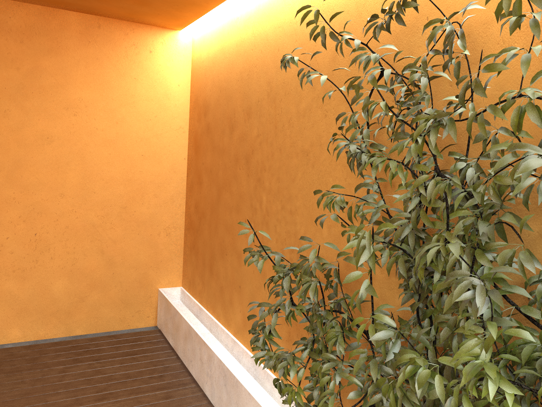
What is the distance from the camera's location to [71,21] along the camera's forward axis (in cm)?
417

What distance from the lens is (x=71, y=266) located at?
4.43m

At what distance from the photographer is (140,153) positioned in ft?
15.1

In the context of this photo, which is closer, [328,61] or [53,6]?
[328,61]

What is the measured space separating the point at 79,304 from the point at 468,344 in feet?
13.5

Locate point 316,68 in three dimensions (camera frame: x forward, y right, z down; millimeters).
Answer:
(2696, 263, -777)

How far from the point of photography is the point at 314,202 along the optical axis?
272 cm

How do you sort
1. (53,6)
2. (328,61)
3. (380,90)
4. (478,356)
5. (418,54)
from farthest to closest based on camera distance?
(53,6), (328,61), (380,90), (418,54), (478,356)

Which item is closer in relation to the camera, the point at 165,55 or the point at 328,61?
the point at 328,61

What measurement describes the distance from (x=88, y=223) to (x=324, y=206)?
3.14 meters

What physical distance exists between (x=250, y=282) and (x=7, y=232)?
2300 millimetres

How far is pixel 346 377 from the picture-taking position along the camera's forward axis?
166cm

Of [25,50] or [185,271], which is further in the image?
[185,271]

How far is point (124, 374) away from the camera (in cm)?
380

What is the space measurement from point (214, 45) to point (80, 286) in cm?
259

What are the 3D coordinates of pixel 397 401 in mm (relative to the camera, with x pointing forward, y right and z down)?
(1366, 367, 577)

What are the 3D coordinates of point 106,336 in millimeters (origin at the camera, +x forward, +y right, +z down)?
(4519, -1582, 1282)

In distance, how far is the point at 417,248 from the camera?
1.66 metres

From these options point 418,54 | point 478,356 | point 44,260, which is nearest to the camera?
point 478,356

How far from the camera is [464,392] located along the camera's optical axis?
4.03ft

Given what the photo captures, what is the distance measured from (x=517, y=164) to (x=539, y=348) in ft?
1.76

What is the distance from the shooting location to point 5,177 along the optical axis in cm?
409

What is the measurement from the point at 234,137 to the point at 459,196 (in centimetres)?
252
